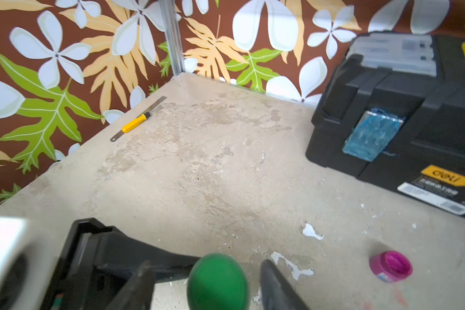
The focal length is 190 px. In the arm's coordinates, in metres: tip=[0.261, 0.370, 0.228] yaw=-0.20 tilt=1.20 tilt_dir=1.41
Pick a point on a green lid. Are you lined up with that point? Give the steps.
Green lid: at (216, 288)
Spot straight below the gripper: (207, 273)
Offset right in the image ≈ 0.004 m
Offset up in the image ≈ -0.006 m
Image right, in the arm's axes = (cos(yaw), sin(yaw)) = (cos(-0.20), sin(-0.20)) = (0.980, -0.199)
Image up, in the arm's axes = (-sin(yaw), cos(yaw)) = (0.199, 0.980)
Move = offset right · image right + offset up · image up = 0.004 · (0.980, -0.199) + (-0.006) · (0.199, 0.980) = (0.003, -0.007) m
Target = tip + move = (0.261, 0.370) + (0.003, -0.007) = (0.264, 0.363) m
Distance to move = √(0.003² + (-0.007)²) = 0.008 m
Lined up (within 0.02 m)? 0.008 < 0.02, so yes
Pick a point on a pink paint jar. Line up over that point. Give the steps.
Pink paint jar: at (391, 267)
Spot straight below the gripper: (207, 273)
Offset right in the image ≈ 0.234 m
Offset up in the image ≈ 0.049 m
Image right, in the arm's axes = (cos(yaw), sin(yaw)) = (cos(-0.20), sin(-0.20)) = (0.980, -0.199)
Image up, in the arm's axes = (-sin(yaw), cos(yaw)) = (0.199, 0.980)
Move = offset right · image right + offset up · image up = 0.234 · (0.980, -0.199) + 0.049 · (0.199, 0.980) = (0.239, 0.001) m
Target = tip + move = (0.261, 0.370) + (0.239, 0.001) = (0.500, 0.371) m
Distance to move = √(0.239² + 0.001²) = 0.239 m
Already lined up (within 0.02 m)? 0.239 ≥ 0.02, so no
